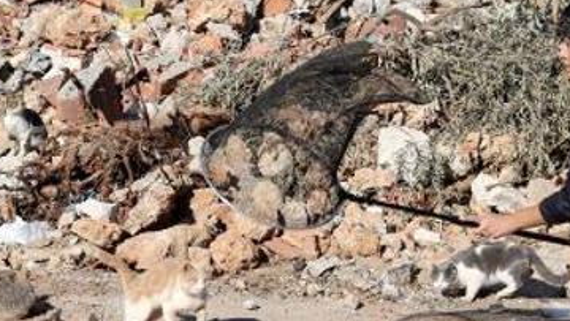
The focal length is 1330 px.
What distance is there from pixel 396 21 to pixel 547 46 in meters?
1.37

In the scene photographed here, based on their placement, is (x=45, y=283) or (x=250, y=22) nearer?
(x=45, y=283)

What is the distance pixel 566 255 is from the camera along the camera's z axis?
8.72 metres

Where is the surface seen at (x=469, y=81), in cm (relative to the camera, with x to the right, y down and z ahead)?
(138, -60, 1022)

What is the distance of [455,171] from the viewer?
9600 millimetres

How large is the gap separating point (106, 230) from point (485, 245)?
2.41m

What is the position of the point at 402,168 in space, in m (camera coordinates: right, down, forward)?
(0.83, 0.06, 9.57)

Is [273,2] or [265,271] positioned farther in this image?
[273,2]

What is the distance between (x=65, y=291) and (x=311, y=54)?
373 centimetres

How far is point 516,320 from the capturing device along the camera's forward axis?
768 centimetres

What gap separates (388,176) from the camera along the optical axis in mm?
9597

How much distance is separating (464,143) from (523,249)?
1.83m

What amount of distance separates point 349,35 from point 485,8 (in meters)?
1.15

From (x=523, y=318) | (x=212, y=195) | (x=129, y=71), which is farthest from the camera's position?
(x=129, y=71)

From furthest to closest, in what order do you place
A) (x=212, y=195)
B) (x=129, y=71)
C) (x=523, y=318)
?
(x=129, y=71)
(x=212, y=195)
(x=523, y=318)

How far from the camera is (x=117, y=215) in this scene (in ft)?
29.7

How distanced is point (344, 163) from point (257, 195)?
2612mm

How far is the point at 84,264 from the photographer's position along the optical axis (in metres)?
8.58

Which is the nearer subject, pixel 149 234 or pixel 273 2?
pixel 149 234

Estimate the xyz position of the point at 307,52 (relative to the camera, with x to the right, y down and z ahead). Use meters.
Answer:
(0.19, -0.90, 11.15)

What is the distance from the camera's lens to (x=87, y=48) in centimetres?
1176

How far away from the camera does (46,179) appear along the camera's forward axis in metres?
9.47

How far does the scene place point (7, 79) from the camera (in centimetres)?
1152
